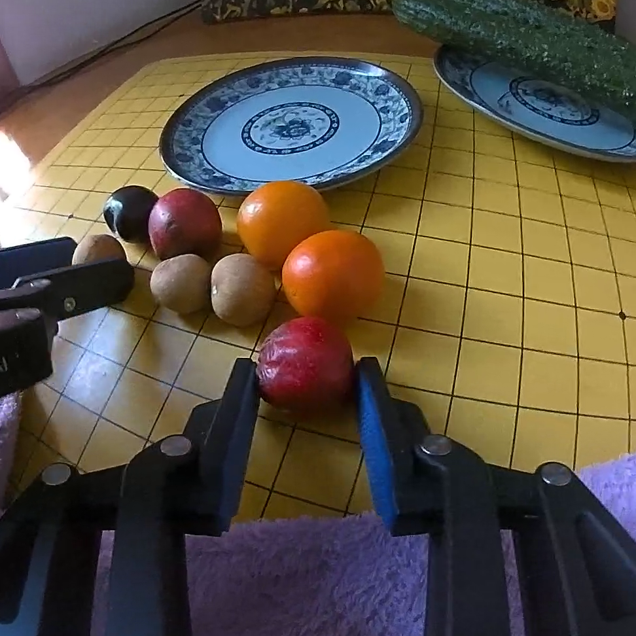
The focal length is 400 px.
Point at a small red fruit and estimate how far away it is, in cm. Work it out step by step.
Pixel: (306, 364)
Edge pixels: (257, 364), (353, 364)
Size in the image = 353 - 257 = 96 px
Physical size ≈ 2.6 cm
Depth = focal length * physical size / size in the image = 400 * 2.6 / 96 = 10.8 cm
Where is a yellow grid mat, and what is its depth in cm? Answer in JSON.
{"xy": [537, 285], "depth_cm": 14.3}
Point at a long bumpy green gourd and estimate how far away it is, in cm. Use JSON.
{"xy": [570, 50], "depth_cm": 18.0}
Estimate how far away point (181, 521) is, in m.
0.06
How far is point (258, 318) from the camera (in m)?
0.14
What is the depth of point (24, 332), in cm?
8.4
